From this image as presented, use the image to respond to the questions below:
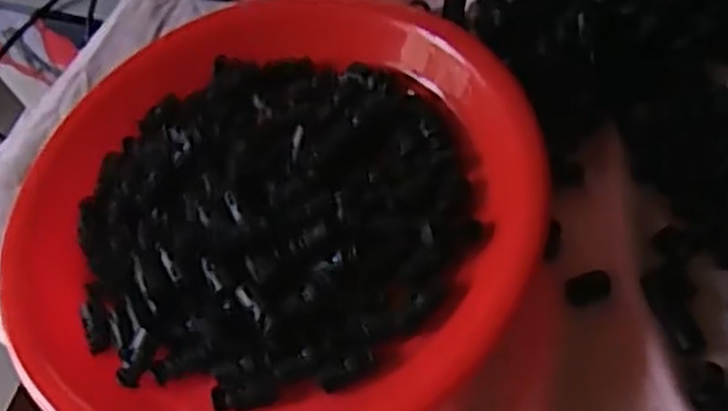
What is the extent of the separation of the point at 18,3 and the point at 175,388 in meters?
0.503

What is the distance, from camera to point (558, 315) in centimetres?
37.3

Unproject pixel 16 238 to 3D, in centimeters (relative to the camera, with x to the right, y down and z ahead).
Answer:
(-16.9, 1.6, 40.4)

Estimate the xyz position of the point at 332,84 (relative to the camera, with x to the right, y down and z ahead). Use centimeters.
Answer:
(-1.6, -6.5, 43.0)

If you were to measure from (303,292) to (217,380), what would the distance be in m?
0.054

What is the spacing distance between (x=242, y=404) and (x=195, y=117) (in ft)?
0.528

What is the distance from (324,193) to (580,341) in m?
0.139

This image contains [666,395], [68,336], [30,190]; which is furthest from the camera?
[30,190]

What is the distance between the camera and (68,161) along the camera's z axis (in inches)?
16.71

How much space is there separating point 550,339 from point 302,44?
0.687ft

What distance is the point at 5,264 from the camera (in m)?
0.396

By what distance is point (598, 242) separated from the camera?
38.5cm

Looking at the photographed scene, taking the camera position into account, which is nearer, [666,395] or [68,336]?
[666,395]

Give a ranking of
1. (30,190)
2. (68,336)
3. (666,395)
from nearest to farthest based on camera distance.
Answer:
1. (666,395)
2. (68,336)
3. (30,190)

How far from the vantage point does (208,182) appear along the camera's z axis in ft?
1.311

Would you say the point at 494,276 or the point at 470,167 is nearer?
the point at 494,276

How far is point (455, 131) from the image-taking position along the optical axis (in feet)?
1.307

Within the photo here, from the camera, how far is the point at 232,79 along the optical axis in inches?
17.47

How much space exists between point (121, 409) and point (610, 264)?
23.3 centimetres

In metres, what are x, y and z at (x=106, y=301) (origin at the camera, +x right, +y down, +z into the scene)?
(-0.122, 0.046, 0.388)

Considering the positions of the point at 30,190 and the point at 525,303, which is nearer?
the point at 525,303

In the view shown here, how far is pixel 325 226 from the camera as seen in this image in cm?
37.2

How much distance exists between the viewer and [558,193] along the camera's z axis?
0.405 meters
